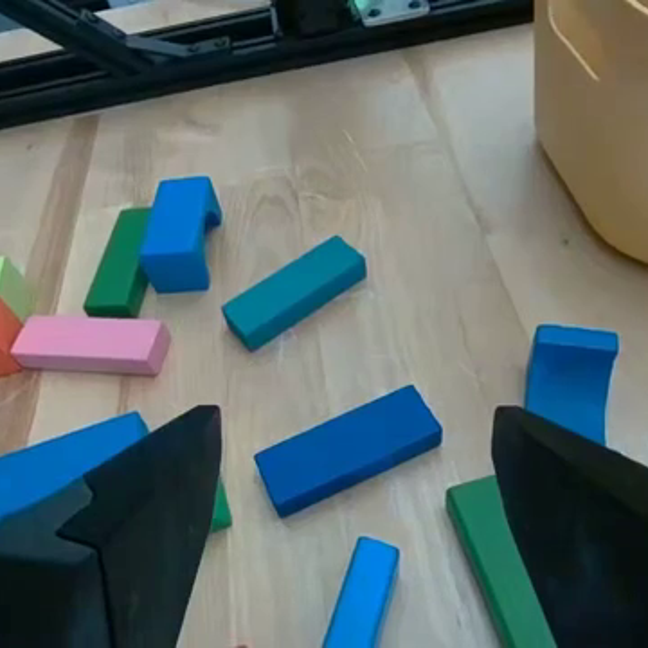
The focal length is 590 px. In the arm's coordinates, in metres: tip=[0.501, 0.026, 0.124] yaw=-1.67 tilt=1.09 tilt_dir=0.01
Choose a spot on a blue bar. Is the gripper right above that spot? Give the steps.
Blue bar: at (368, 584)
Where the gripper would land: (408, 611)
Error right in the image ≈ -0.011 m
Error up in the image ≈ 0.003 m
Image right, in the arm's axes = (cos(yaw), sin(yaw)) = (cos(-1.67), sin(-1.67)) = (-0.099, -0.995)
Image up, in the arm's axes = (-sin(yaw), cos(yaw)) = (0.995, -0.099)
Move = error right * image right + error up * image up = -0.011 * (-0.099, -0.995) + 0.003 * (0.995, -0.099) = (0.004, 0.011) m
New position = tip + move = (0.501, 0.026) + (0.004, 0.011) = (0.505, 0.037) m
Distance to move = sqrt(0.004^2 + 0.011^2) = 0.012 m
Lined up (within 0.02 m)? 0.012 < 0.02, so yes
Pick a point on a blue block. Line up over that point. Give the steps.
Blue block: at (384, 432)
Where the gripper would land: (408, 611)
Error right in the image ≈ -0.002 m
Error up in the image ≈ 0.062 m
Image right, in the arm's axes = (cos(yaw), sin(yaw)) = (cos(-1.67), sin(-1.67)) = (-0.099, -0.995)
Image up, in the arm's axes = (-sin(yaw), cos(yaw)) = (0.995, -0.099)
Move = error right * image right + error up * image up = -0.002 * (-0.099, -0.995) + 0.062 * (0.995, -0.099) = (0.062, -0.004) m
New position = tip + move = (0.501, 0.026) + (0.062, -0.004) = (0.563, 0.022) m
Distance to move = sqrt(0.062^2 + (-0.004)^2) = 0.062 m
Lined up before the move (within 0.02 m)? 0.062 >= 0.02, so no
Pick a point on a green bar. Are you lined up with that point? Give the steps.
Green bar: at (116, 290)
Where the gripper would land: (408, 611)
Error right in the image ≈ -0.130 m
Error up in the image ≈ 0.152 m
Image right, in the arm's axes = (cos(yaw), sin(yaw)) = (cos(-1.67), sin(-1.67)) = (-0.099, -0.995)
Image up, in the arm's axes = (-sin(yaw), cos(yaw)) = (0.995, -0.099)
Move = error right * image right + error up * image up = -0.130 * (-0.099, -0.995) + 0.152 * (0.995, -0.099) = (0.164, 0.114) m
New position = tip + move = (0.501, 0.026) + (0.164, 0.114) = (0.665, 0.140) m
Distance to move = sqrt(0.164^2 + 0.114^2) = 0.200 m
Lined up (within 0.02 m)? 0.200 >= 0.02, so no
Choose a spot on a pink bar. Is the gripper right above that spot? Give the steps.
Pink bar: at (69, 342)
Where the gripper would land: (408, 611)
Error right in the image ≈ -0.148 m
Error up in the image ≈ 0.122 m
Image right, in the arm's axes = (cos(yaw), sin(yaw)) = (cos(-1.67), sin(-1.67)) = (-0.099, -0.995)
Image up, in the arm's axes = (-sin(yaw), cos(yaw)) = (0.995, -0.099)
Move = error right * image right + error up * image up = -0.148 * (-0.099, -0.995) + 0.122 * (0.995, -0.099) = (0.136, 0.135) m
New position = tip + move = (0.501, 0.026) + (0.136, 0.135) = (0.637, 0.161) m
Distance to move = sqrt(0.136^2 + 0.135^2) = 0.192 m
Lined up (within 0.02 m)? 0.192 >= 0.02, so no
